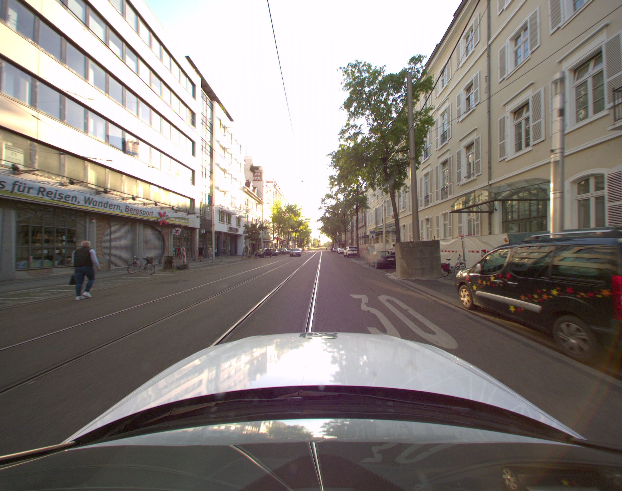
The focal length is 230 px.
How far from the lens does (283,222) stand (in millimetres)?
50364

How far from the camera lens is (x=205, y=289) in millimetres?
8247

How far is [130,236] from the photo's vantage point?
68.2 feet

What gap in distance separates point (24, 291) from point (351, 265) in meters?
17.7

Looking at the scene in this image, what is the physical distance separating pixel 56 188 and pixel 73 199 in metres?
0.88

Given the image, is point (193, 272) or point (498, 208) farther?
point (193, 272)

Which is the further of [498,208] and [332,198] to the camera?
[332,198]

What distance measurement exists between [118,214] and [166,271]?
5.21 meters

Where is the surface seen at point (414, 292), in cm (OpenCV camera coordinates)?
(338, 162, 796)

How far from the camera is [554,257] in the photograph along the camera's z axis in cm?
363

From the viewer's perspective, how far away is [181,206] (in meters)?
23.9

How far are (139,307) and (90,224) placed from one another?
42.2 feet

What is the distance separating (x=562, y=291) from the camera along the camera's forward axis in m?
3.47

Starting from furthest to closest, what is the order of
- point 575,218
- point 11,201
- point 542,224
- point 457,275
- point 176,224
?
point 176,224
point 11,201
point 542,224
point 575,218
point 457,275

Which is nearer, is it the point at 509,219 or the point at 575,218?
the point at 575,218

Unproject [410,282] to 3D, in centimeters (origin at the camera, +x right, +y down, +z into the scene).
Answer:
(415, 167, 1015)

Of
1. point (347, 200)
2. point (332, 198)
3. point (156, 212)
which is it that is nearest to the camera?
point (156, 212)

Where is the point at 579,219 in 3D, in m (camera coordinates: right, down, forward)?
(9.67, -0.91, 8.52)

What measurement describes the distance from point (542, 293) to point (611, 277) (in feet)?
2.94

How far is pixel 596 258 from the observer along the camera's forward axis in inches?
120

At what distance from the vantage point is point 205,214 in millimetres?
25121

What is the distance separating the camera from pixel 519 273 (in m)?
4.33

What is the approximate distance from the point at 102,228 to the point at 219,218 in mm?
16438
